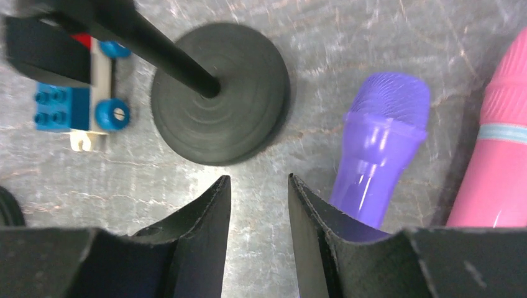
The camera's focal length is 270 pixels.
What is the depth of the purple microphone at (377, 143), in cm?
15.0
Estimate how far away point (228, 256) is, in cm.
21.0
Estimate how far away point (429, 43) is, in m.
0.188
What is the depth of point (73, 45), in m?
0.082
